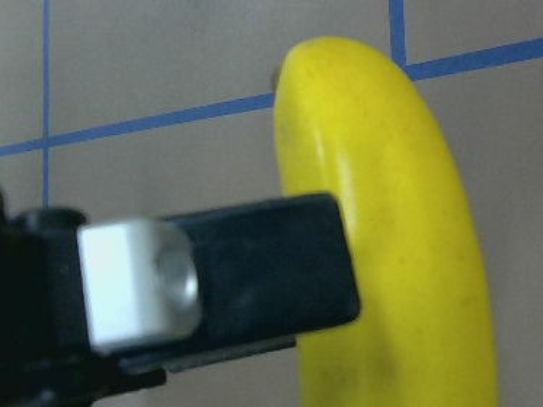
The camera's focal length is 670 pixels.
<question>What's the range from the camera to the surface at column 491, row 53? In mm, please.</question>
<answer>Roughly 348 millimetres.</answer>
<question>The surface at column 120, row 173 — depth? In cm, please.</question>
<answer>Roughly 58.0 centimetres.</answer>
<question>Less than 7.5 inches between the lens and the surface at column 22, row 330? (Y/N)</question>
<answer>Y.</answer>
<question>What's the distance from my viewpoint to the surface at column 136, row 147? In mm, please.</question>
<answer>Roughly 566 millimetres.</answer>
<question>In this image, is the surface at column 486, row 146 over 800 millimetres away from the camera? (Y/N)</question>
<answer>N.</answer>
